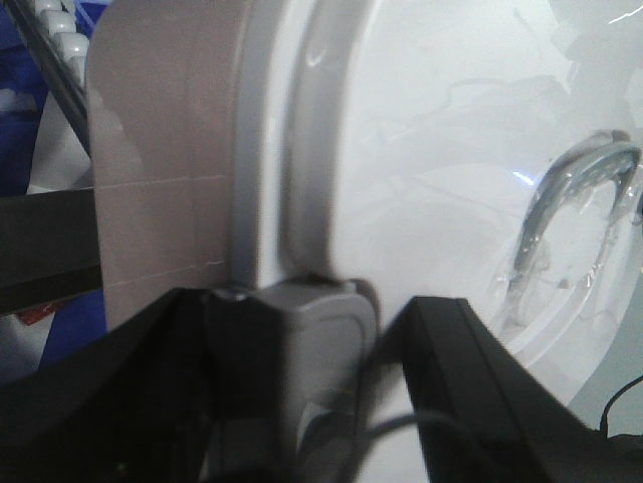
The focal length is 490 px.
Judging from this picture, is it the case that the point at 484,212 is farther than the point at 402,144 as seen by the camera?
Yes

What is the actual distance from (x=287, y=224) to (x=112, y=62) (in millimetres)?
48

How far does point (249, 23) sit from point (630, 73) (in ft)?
0.470

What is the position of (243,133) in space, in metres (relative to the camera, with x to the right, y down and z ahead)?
(-0.011, -0.015, 0.086)

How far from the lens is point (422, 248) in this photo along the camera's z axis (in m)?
0.117

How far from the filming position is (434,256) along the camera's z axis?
0.403ft

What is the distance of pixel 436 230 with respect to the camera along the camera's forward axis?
0.392ft

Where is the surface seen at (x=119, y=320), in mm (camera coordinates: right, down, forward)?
(-46, 24, 120)

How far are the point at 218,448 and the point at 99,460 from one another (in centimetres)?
4.1

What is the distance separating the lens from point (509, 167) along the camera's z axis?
13.5 centimetres

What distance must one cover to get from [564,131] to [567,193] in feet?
0.074

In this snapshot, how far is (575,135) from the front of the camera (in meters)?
0.154

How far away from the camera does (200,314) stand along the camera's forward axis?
9.5 centimetres

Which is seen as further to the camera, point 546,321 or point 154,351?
point 546,321

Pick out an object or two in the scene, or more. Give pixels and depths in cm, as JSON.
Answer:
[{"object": "glossy lid", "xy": [422, 151], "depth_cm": 10.5}]

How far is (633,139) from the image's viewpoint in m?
0.190

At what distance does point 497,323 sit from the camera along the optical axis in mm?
170

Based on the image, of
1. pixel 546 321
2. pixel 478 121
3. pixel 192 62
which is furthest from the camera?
pixel 546 321
